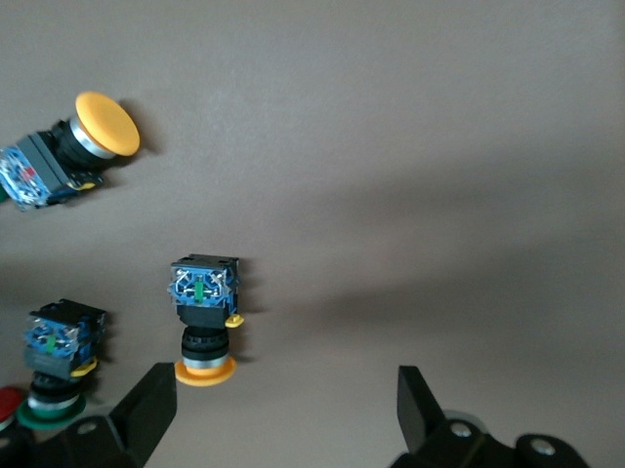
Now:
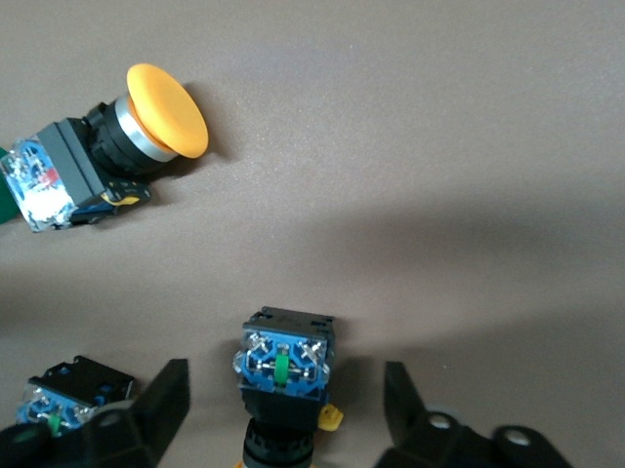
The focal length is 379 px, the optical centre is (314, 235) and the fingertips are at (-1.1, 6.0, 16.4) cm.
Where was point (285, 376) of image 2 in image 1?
[202, 295]
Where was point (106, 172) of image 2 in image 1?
[69, 167]
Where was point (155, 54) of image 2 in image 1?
[95, 77]
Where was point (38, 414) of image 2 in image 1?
[39, 336]
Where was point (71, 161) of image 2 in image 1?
[43, 161]
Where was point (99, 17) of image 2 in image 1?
[49, 50]
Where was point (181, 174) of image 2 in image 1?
[123, 164]
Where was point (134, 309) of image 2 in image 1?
[100, 262]
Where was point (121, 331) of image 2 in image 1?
[92, 279]
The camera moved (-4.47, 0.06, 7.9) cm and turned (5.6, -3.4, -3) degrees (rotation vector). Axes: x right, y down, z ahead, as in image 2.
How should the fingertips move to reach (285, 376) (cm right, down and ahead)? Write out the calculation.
In image 1: (202, 295)
Lens distortion: small
Corrected for the turn = (202, 295) rotated by (-5.6, 3.4, 3) degrees = (220, 327)
Disparity in x = 220 - 285 = -65 px
Pixels from centre = 220 - 314 = -94 px
Depth = (focal length * move right - pixels from centre * move ahead) / disparity = (379 * (-4.47) - (-94) * 7.9) / (-65) = (-1694.13 - (-742.6)) / (-65) = -951.53 / (-65) = 14.6 cm
Right of the camera = (x - centre x) * depth / focal length = (285 - 314) * 14.6 / 379 = -1.1 cm
Down from the camera = (y - centre y) * depth / focal length = (376 - 235) * 14.6 / 379 = 5.4 cm
From the fingertips = (right, down, depth) - fingertips = (-1.1, 5.4, 14.6) - (-1.1, 6.0, 16.4) = (0.0, -0.6, -1.8) cm
Is that point where the fingertips would close? yes
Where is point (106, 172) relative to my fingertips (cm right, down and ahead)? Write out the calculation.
In image 1: (69, 167)
Lens distortion: small
Corrected for the turn = (69, 167) rotated by (-5.6, 3.4, 3) degrees = (106, 195)
Disparity in y = 195 - 172 = 23 px
Pixels from centre = 195 - 235 = -40 px
Depth = (focal length * move down - pixels from centre * move ahead) / disparity = (379 * 0.06 - (-40) * 7.9) / 23 = (22.74 - (-316)) / 23 = 338.74 / 23 = 14.7 cm
Right of the camera = (x - centre x) * depth / focal length = (106 - 314) * 14.7 / 379 = -8.1 cm
Down from the camera = (y - centre y) * depth / focal length = (172 - 235) * 14.7 / 379 = -2.4 cm
From the fingertips = (right, down, depth) - fingertips = (-8.1, -2.4, 14.7) - (-1.1, 6.0, 16.4) = (-7.0, -8.4, -1.7) cm
Is that point where the fingertips would close? no
